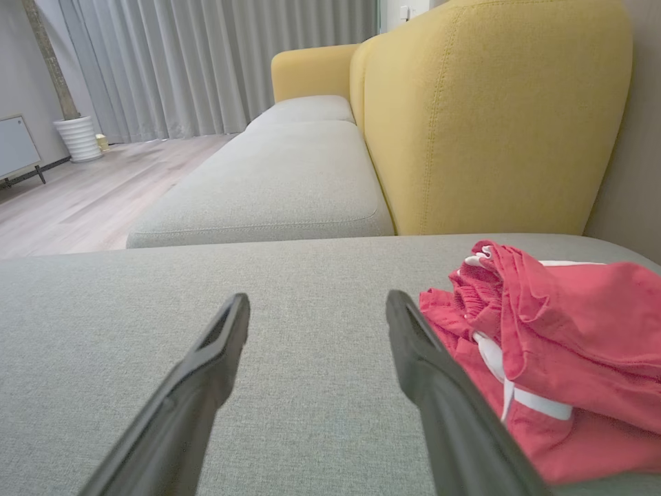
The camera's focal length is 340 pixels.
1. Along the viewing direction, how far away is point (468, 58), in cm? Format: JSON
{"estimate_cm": 49.2}
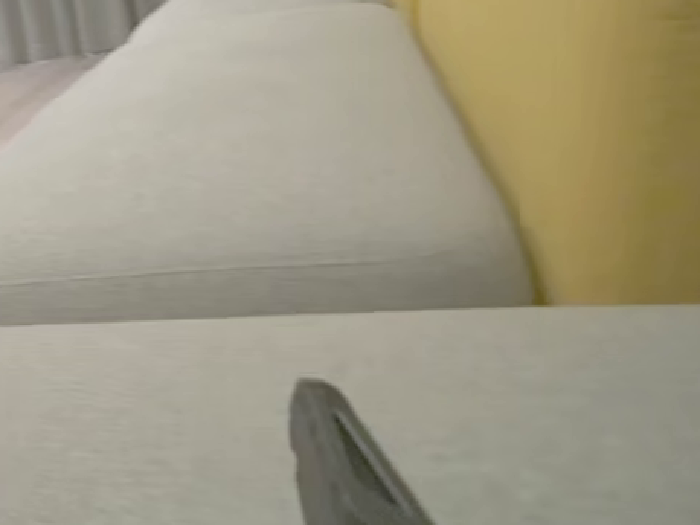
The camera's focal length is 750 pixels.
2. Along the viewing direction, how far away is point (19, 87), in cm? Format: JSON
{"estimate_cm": 310.3}
